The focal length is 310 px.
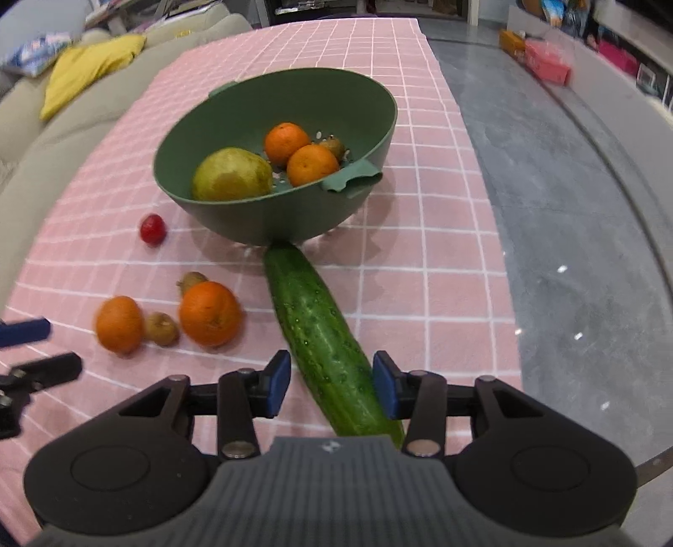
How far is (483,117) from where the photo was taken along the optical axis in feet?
3.219

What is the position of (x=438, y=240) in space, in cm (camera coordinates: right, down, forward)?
(8.2, -3.3, 23.6)

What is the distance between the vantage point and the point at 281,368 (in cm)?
11.7

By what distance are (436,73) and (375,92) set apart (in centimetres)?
26.5

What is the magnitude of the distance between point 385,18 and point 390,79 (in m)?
0.466

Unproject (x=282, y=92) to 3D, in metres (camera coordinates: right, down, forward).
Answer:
(-0.052, -0.193, 0.274)

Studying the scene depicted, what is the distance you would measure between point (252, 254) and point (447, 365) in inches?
6.67

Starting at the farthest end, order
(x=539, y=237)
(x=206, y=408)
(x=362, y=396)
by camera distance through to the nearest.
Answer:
(x=539, y=237) → (x=362, y=396) → (x=206, y=408)

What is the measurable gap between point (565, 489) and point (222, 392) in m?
0.088

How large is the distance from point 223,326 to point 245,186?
0.357 feet

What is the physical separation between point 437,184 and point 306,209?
0.145 meters

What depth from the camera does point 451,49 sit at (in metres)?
1.391

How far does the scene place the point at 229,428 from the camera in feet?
0.208

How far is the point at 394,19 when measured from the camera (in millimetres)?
599

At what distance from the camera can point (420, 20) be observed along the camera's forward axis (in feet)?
5.900

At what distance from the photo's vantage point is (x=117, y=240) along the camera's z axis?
0.283 metres

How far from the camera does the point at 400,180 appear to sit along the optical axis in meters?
0.273

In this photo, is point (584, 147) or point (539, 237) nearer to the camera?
point (539, 237)

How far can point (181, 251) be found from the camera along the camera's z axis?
261 mm

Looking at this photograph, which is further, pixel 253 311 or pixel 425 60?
pixel 425 60

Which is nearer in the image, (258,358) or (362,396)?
(362,396)

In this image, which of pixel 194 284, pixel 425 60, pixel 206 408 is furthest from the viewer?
pixel 425 60

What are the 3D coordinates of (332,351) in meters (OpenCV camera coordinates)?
(-0.001, 0.037, 0.167)
